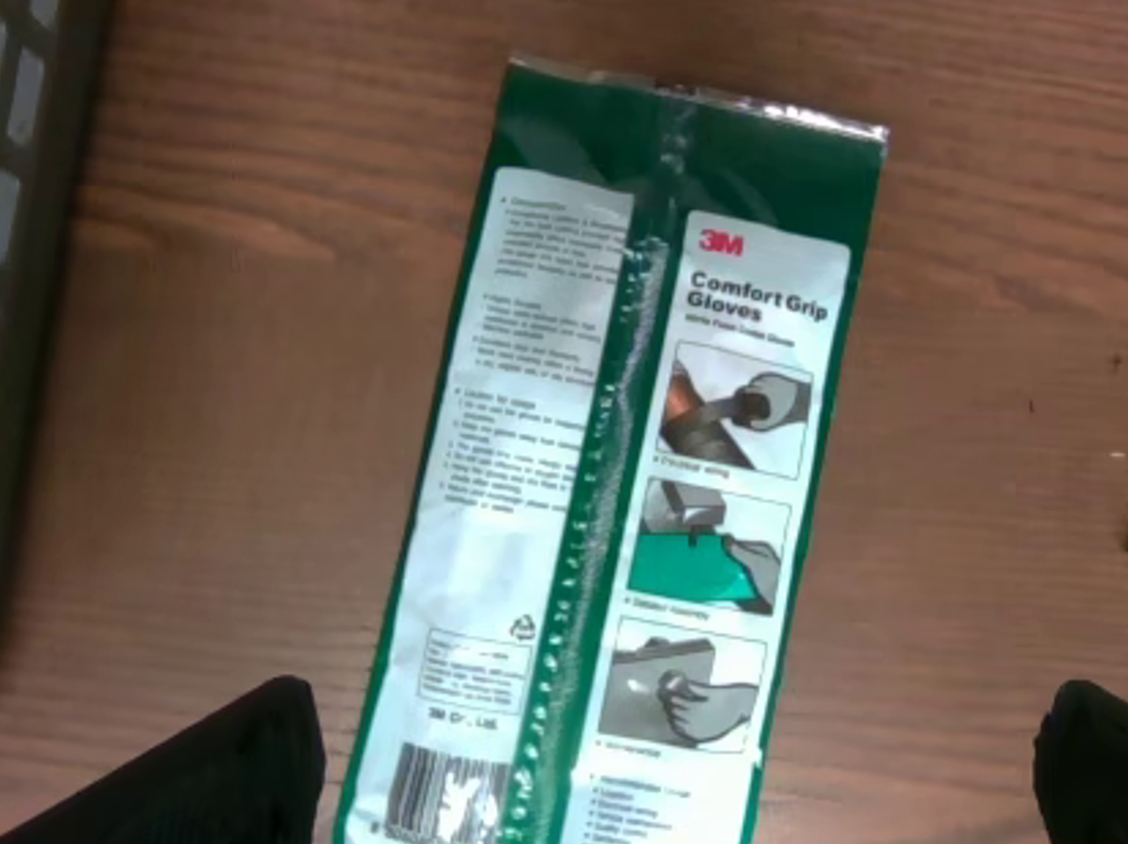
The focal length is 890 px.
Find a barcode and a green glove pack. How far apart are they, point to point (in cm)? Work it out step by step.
Barcode: at (443, 796), depth ≈ 27.8 cm
Green glove pack: at (553, 782), depth ≈ 28.2 cm
Offset in the image plane ≈ 3.4 cm
Depth offset = 28.2 - 27.8 = 0.4 cm
Straight-line distance = sqrt(offset in the image plane^2 + depth offset^2) = sqrt(3.4^2 + 0.4^2) = 3.4 cm
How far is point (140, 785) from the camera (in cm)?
7.2
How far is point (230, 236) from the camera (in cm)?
30.0
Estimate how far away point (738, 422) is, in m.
0.301
